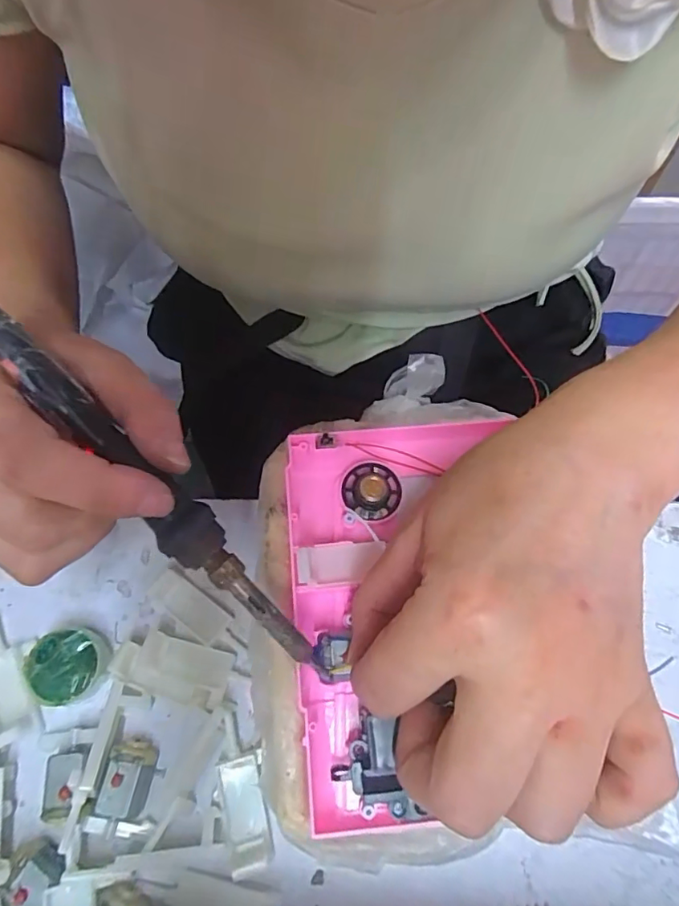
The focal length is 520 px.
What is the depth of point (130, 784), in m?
0.214
